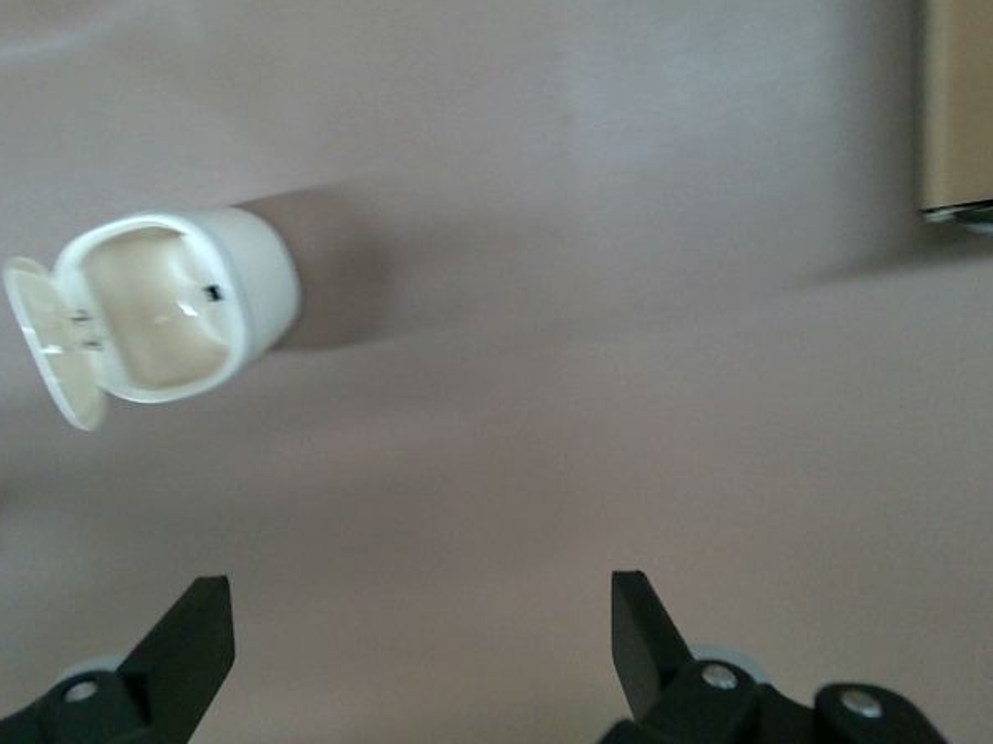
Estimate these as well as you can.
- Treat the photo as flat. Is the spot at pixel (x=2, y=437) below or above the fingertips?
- Above
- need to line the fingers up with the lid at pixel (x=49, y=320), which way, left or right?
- Left
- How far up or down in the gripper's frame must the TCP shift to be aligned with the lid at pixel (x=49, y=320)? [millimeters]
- Up by 36 millimeters
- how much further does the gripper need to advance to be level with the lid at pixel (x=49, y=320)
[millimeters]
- Approx. 267 millimeters
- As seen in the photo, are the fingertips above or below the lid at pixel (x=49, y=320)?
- Below
